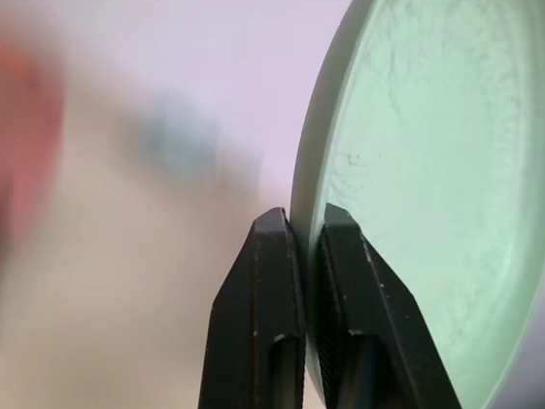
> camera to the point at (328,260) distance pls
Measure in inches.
Approximately 2.9 inches
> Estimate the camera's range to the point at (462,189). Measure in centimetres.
Approximately 16.6 centimetres
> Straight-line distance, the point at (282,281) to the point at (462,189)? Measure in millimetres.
Approximately 128 millimetres
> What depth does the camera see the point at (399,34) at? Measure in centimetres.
Approximately 11.6 centimetres
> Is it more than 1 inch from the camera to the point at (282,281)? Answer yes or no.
Yes
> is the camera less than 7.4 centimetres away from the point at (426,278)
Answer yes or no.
No
